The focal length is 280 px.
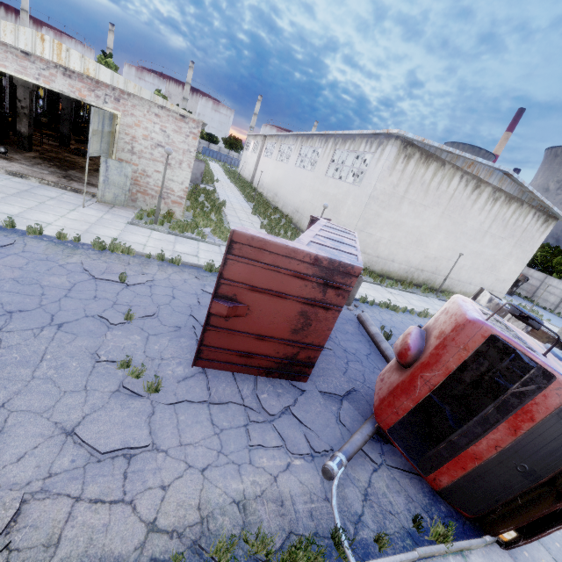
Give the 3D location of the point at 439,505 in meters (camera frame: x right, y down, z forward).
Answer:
(2.84, 4.02, 5.04)

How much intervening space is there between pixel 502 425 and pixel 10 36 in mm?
18993

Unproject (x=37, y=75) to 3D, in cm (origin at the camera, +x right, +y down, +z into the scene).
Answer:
(-997, -843, 1150)

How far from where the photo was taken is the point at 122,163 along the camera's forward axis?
12641 mm

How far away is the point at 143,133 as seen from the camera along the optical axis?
1329 centimetres

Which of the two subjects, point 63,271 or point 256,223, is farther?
point 256,223

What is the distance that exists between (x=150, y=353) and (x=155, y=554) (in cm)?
341

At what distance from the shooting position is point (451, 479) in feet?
15.8

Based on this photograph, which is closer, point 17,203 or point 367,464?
point 367,464

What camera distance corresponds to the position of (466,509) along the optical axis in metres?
4.77

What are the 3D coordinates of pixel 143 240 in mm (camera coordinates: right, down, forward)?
(-5448, -1619, 11141)

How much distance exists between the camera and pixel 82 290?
7031mm

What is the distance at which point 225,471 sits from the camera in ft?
14.1

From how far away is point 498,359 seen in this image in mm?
5418

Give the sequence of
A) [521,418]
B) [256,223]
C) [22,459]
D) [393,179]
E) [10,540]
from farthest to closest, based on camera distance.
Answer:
1. [256,223]
2. [393,179]
3. [521,418]
4. [22,459]
5. [10,540]

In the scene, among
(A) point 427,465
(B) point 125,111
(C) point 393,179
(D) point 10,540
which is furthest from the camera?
(C) point 393,179

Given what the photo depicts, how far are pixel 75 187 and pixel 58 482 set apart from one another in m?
14.5

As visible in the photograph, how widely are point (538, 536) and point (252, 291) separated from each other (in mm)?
5977

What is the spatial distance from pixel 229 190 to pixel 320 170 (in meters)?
13.5

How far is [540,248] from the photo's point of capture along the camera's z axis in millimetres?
37906

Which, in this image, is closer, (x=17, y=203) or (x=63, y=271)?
(x=63, y=271)

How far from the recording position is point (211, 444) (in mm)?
4594

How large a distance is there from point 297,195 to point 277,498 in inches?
1001
